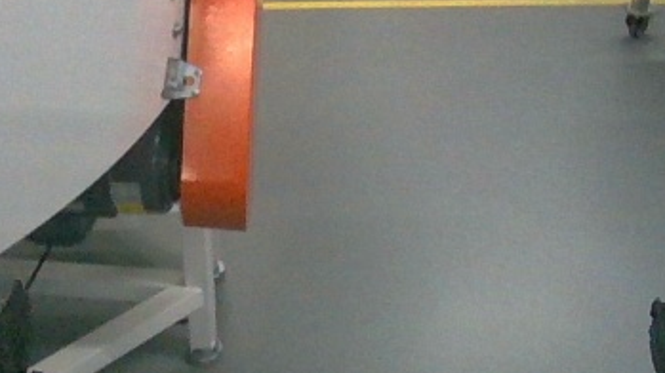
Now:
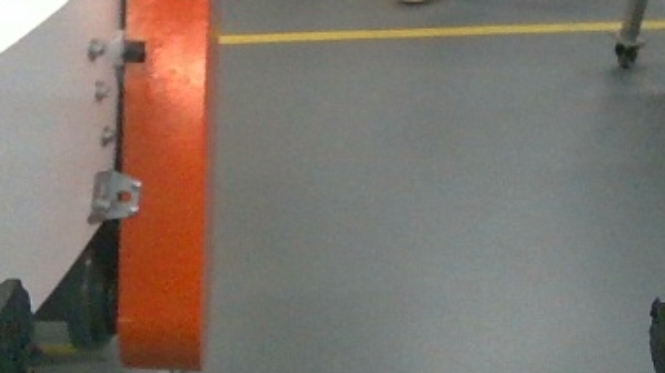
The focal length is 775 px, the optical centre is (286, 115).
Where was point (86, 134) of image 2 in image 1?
[162, 25]
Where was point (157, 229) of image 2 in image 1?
[215, 109]
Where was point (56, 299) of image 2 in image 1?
[130, 165]
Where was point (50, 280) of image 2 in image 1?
[133, 136]
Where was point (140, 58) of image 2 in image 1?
out of view
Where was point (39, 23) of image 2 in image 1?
out of view
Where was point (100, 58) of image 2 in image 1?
out of view
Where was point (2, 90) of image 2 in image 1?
out of view
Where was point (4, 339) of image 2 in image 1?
on the gripper
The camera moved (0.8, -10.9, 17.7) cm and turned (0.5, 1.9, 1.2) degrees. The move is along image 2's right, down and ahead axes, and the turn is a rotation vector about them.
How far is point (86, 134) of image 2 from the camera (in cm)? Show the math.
Same point in image 1: (162, 25)
Lens distortion: small
With the camera's turn undone = (162, 25) rotated by (-0.5, -1.9, -1.2) degrees = (134, 34)
Parallax in y = 34 − 134 = -100 px
Pixels from centre = 34 − 115 = -81 px
Depth = (focal length × move down − pixels from centre × move ahead) ÷ parallax = (775 × (-10.9) − (-81) × 17.7) ÷ (-100) = (-8447.5 − (-1433.7)) ÷ (-100) = -7013.8 ÷ (-100) = 70.1 cm
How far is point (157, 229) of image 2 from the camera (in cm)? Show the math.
Same point in image 1: (215, 109)
Lens distortion: small
With the camera's turn undone = (215, 109) rotated by (-0.5, -1.9, -1.2) degrees = (189, 118)
Parallax in y = 118 − 229 = -111 px
Pixels from centre = 118 − 115 = 3 px
Depth = (focal length × move down − pixels from centre × move ahead) ÷ parallax = (775 × (-10.9) − 3 × 17.7) ÷ (-111) = (-8447.5 − 53.1) ÷ (-111) = -8500.6 ÷ (-111) = 76.6 cm
